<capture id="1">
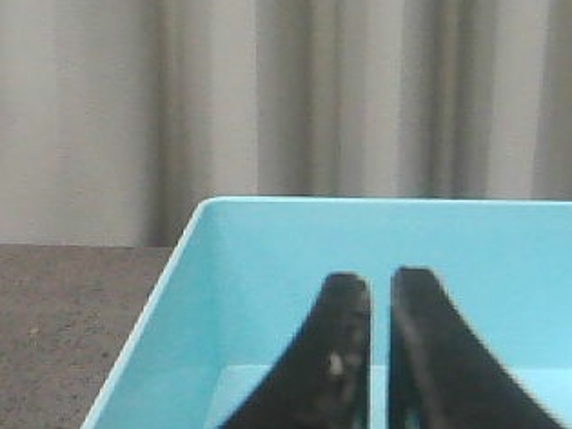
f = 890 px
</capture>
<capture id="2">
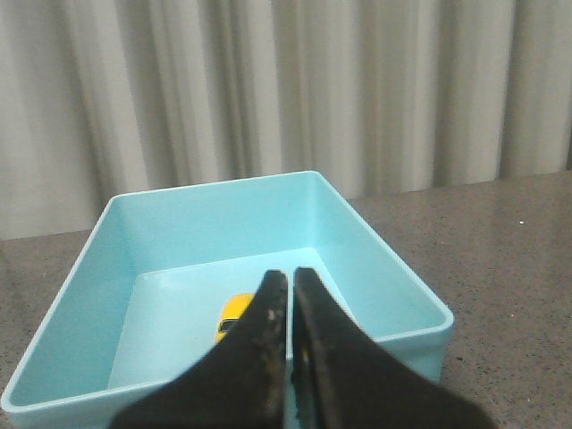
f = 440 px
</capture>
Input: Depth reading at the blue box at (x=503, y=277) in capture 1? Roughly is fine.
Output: 50cm
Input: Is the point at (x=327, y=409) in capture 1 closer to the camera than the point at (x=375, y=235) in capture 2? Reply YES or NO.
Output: YES
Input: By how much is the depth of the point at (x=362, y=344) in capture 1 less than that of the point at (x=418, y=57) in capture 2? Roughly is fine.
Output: 59cm
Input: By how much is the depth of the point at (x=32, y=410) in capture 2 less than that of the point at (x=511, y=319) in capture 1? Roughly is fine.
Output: 29cm
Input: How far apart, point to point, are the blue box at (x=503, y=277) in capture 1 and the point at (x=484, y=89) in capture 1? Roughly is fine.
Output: 21cm
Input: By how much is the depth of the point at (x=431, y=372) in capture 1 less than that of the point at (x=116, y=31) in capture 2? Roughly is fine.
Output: 52cm
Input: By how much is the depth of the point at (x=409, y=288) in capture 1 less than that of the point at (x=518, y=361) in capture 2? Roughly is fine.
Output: 26cm
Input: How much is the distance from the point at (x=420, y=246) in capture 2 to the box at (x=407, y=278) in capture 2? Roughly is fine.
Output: 28cm
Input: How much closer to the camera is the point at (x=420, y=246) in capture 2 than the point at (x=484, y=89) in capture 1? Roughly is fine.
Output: 9cm
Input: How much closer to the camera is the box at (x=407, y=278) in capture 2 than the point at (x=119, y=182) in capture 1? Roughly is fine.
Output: 39cm
